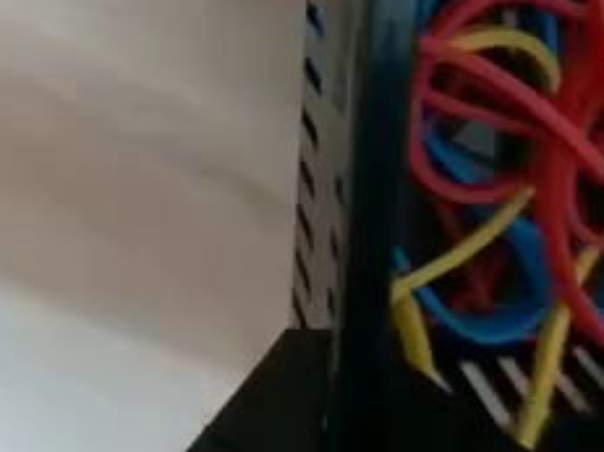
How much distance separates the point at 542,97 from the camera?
133mm

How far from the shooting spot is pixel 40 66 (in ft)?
0.426

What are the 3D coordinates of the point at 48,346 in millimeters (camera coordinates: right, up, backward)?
(-46, -22, -152)

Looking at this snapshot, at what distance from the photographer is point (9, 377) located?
0.153 meters

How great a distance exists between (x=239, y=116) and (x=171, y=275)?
0.032 metres

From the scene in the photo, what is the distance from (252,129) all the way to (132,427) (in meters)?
0.064

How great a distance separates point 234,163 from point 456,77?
39 mm

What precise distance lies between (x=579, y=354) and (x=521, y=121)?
4.9cm

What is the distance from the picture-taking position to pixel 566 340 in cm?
15.7

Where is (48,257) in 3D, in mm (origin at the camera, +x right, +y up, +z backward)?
(-44, -5, -144)

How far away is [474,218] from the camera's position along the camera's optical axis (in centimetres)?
14.6

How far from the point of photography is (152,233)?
14.6 centimetres

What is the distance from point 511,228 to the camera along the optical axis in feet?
0.474

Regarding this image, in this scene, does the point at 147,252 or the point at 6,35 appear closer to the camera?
the point at 6,35

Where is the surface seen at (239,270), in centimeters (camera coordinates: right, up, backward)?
(-1.2, -0.8, -15.3)

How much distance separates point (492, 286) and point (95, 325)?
0.234ft

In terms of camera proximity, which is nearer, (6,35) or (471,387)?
(6,35)

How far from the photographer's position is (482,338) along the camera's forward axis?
0.152 metres

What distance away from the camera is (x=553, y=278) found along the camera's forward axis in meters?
0.144

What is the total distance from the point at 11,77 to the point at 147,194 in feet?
0.097
